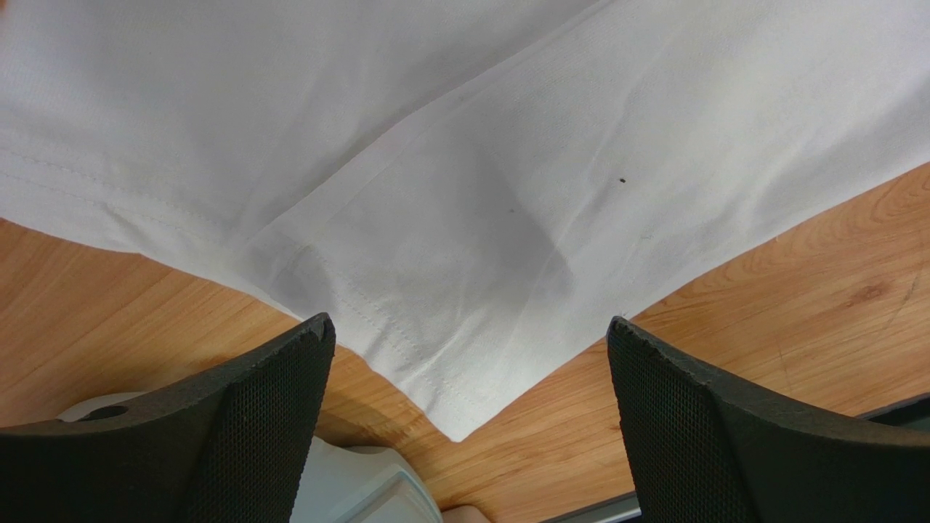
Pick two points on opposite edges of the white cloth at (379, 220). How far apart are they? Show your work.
Physical size ≈ 25.7 cm
Edge pixels: (10, 220), (803, 220)
Size in the image = 803 − 10 = 793 px
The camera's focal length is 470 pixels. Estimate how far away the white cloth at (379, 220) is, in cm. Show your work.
Depth = focal length × physical size / size in the image = 470 × 25.7 / 793 = 15.2 cm
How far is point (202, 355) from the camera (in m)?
0.190
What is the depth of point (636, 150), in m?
0.143
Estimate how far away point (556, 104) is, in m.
0.131
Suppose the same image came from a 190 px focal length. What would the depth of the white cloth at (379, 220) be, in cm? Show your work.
Depth = focal length × physical size / size in the image = 190 × 25.7 / 793 = 6.2 cm
